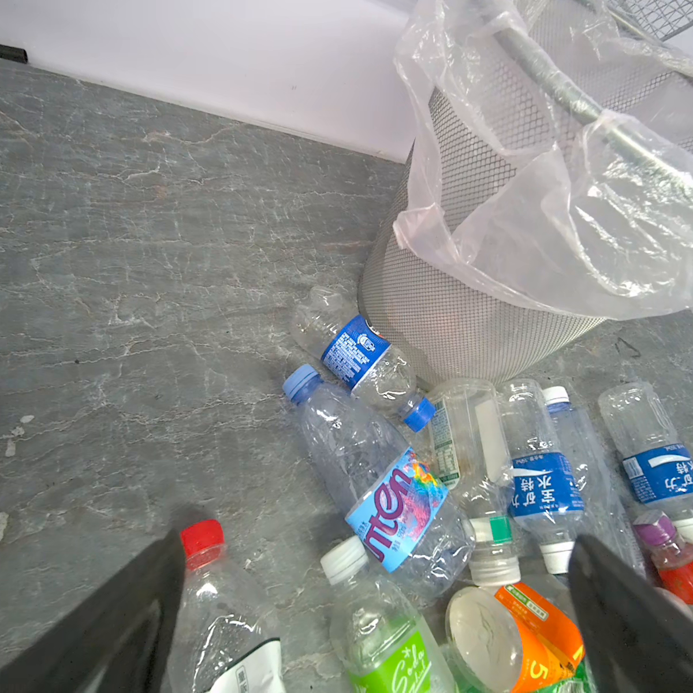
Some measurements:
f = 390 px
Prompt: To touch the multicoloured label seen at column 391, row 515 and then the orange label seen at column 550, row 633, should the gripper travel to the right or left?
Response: right

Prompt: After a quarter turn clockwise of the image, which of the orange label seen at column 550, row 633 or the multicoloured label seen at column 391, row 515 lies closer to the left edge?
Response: the orange label

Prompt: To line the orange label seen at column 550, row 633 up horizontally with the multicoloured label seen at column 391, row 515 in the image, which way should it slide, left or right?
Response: left

